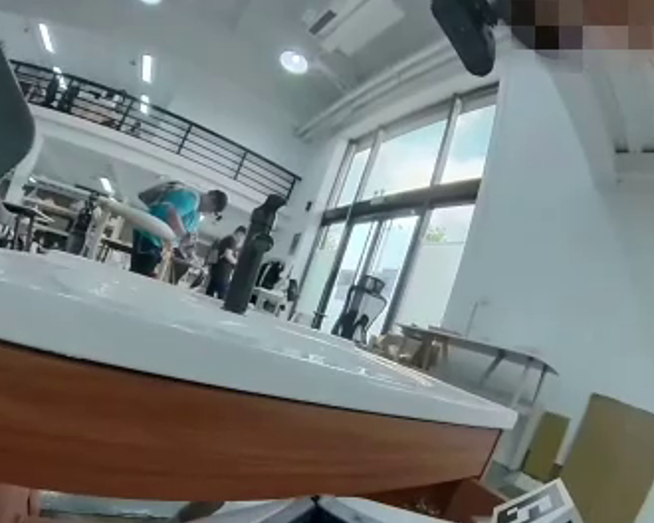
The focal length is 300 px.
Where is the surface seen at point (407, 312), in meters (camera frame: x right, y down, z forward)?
(0.982, 0.587, 3.574)

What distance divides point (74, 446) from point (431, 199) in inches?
162.95

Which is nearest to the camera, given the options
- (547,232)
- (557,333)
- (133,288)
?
(133,288)

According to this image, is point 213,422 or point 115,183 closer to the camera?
point 213,422

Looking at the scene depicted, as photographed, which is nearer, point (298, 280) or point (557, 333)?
point (557, 333)

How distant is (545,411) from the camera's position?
1.714m

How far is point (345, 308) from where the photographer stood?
2985 millimetres

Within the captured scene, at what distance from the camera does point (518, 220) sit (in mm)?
2580

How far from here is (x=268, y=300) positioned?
4.847m

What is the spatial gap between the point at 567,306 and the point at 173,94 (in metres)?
6.966

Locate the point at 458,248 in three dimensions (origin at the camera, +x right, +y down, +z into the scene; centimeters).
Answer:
(148.8, -19.1, 336.4)

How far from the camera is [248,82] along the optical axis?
6.161 meters

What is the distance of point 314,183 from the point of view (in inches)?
247.06

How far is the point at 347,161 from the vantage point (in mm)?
6222

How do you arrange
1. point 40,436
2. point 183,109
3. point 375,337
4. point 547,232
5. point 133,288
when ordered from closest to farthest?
point 40,436, point 133,288, point 547,232, point 375,337, point 183,109

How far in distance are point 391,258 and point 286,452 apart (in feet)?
13.558

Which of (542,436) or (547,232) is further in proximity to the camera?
(547,232)

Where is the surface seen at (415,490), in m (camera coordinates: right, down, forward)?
(0.141, 0.332, 0.351)

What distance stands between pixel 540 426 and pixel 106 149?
22.837 ft

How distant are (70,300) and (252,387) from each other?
96 millimetres

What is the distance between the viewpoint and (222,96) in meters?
5.998

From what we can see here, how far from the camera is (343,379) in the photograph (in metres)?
0.175

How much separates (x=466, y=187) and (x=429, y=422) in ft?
12.212
